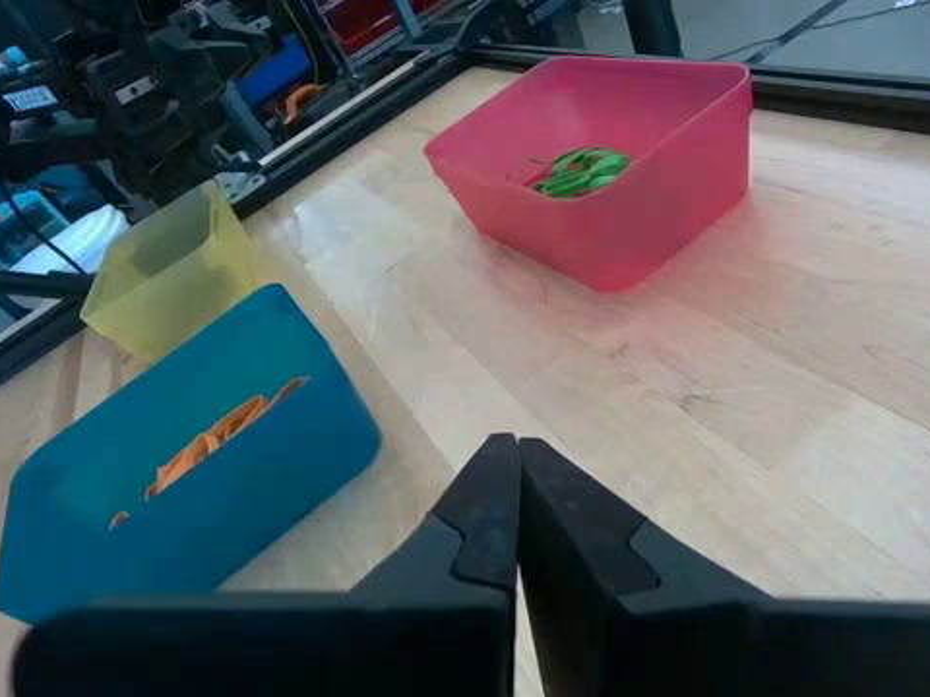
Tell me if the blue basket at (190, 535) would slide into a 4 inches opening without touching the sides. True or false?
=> False.
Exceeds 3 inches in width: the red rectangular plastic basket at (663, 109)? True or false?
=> True.
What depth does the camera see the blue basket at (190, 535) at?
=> It's roughly 11.2 inches from the lens.
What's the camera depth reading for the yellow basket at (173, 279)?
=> It's roughly 19.6 inches from the lens.
